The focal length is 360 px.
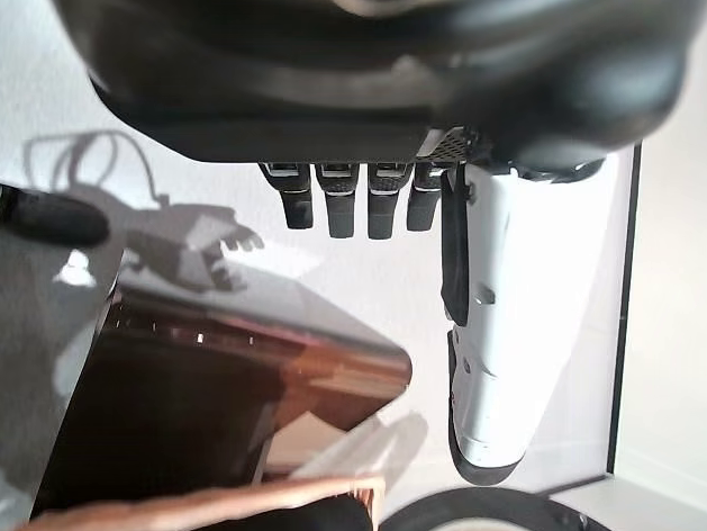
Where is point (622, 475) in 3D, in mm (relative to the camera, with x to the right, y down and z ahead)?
(1071, 836, 1429)

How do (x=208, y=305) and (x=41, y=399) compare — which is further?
(x=41, y=399)

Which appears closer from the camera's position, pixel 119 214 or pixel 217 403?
pixel 217 403

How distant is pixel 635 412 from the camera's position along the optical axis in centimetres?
141.3

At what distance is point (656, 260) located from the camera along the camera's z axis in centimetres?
142.8

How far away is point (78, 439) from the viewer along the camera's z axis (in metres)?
0.275

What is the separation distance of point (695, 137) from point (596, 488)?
1.389 meters

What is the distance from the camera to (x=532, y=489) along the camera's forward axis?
1.164 meters

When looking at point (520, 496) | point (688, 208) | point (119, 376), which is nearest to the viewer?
point (119, 376)

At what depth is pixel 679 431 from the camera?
51.25 inches

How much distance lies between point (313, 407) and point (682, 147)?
1834 mm

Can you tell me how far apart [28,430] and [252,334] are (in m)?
0.440

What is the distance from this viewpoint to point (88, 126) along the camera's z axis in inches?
20.62

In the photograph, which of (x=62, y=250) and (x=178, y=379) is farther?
(x=62, y=250)

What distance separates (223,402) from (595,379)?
1558mm

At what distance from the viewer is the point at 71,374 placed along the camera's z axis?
516 mm

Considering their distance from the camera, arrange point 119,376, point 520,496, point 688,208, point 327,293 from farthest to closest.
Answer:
point 688,208
point 327,293
point 520,496
point 119,376

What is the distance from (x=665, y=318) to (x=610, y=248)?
0.330 meters

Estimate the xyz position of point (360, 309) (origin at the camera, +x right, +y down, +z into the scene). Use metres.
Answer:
(0.015, 0.095, 0.784)

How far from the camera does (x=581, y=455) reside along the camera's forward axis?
1345 mm

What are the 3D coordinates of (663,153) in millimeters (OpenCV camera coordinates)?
(1291, -466, 1468)

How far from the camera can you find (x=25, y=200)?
0.454 meters

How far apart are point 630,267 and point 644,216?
22.2cm
